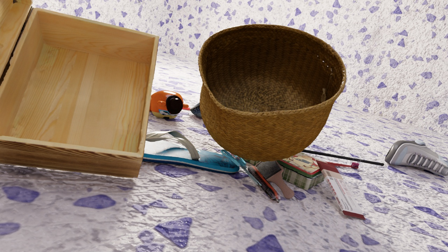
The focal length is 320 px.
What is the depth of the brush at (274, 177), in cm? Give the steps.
Edge pixels: (260, 161), (292, 197)
True size across the line of sight ≈ 10.3 cm
Size in pixels = √((292 − 260)² + (197 − 161)²) = 48 px
Depth = focal length × true size ÷ size in pixels = 320 × 10.3 ÷ 48 = 68.7 cm
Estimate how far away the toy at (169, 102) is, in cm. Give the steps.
Edge pixels: (150, 105), (188, 105)
True size across the line of sight ≈ 12.0 cm
Size in pixels = 188 − 150 = 38 px
Depth = focal length × true size ÷ size in pixels = 320 × 12.0 ÷ 38 = 101.1 cm
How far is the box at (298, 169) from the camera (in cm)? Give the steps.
Edge pixels: (292, 156), (309, 189)
True size across the line of sight ≈ 9.2 cm
Size in pixels = √((309 − 292)² + (189 − 156)²) = 37 px
Depth = focal length × true size ÷ size in pixels = 320 × 9.2 ÷ 37 = 79.6 cm
